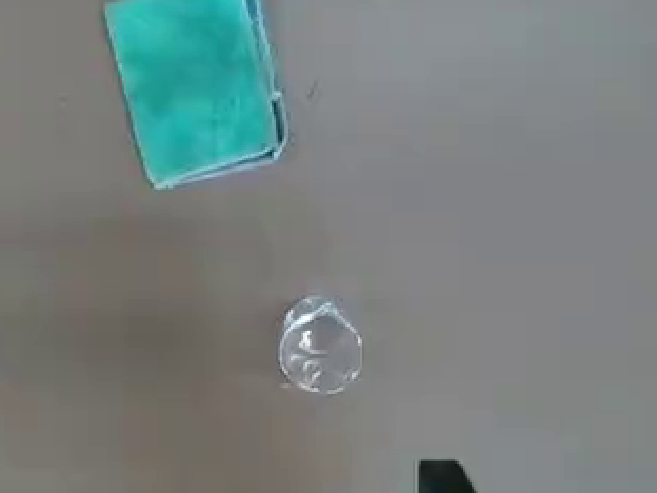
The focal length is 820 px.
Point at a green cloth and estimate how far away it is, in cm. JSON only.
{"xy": [196, 85], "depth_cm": 62.3}
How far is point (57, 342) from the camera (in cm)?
66.7
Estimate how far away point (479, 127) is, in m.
0.628
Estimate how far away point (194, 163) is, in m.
0.635
